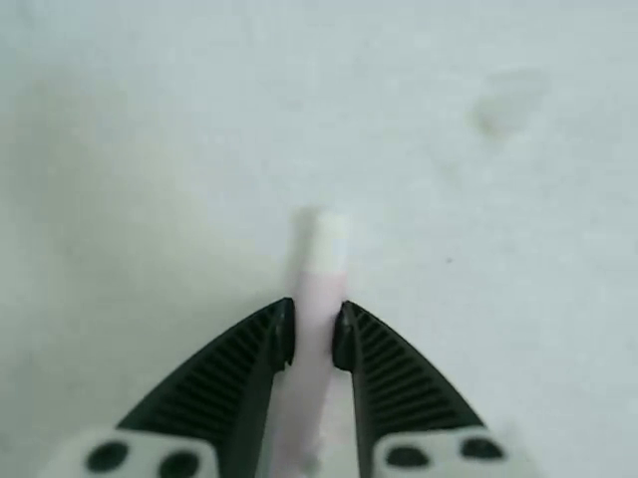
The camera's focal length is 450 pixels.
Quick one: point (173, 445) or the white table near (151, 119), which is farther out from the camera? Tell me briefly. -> Probably the white table near (151, 119).
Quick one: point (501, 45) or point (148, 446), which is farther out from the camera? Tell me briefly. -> Probably point (501, 45).
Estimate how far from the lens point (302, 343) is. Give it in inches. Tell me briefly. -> 5.3 inches.
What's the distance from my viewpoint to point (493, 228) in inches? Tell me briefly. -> Looks like 5.3 inches.
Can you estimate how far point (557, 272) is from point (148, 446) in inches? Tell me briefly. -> Close to 4.7 inches.
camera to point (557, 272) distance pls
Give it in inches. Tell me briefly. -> Approximately 5.4 inches.
